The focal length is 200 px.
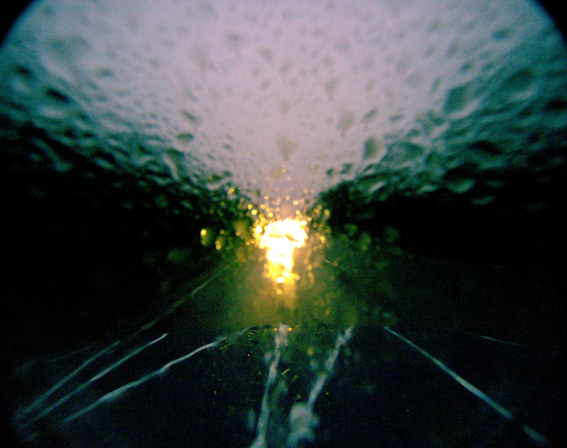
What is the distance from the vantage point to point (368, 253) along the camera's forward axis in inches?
421

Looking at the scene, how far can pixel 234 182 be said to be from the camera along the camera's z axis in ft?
225

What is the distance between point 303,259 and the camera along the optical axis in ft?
30.8

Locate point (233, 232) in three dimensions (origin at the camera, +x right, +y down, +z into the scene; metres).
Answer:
(-7.40, 0.92, 28.71)

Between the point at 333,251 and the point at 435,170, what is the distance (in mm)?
11755

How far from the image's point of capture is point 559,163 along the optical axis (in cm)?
769

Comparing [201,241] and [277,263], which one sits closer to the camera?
[277,263]

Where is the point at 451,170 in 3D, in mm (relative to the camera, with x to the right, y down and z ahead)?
(12232, -4115, 14630)

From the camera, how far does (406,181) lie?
75.7 feet

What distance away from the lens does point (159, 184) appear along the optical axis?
493 inches

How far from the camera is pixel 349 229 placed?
3017 centimetres

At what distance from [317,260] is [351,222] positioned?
24538 millimetres

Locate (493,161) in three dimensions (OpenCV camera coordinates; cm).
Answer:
(1272, -394, 1210)

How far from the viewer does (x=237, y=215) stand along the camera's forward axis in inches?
1205

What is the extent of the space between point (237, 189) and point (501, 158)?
213 ft

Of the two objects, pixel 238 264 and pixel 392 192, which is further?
pixel 392 192

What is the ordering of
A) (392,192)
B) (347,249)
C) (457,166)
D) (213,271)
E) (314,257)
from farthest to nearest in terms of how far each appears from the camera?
(392,192)
(457,166)
(347,249)
(314,257)
(213,271)

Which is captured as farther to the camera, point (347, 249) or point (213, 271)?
point (347, 249)

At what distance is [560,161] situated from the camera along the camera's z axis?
852 centimetres

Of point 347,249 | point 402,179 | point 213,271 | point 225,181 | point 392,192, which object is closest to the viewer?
point 213,271

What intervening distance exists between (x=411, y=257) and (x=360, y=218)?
2093 cm

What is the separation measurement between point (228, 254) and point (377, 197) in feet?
86.3

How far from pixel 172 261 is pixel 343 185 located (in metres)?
34.7
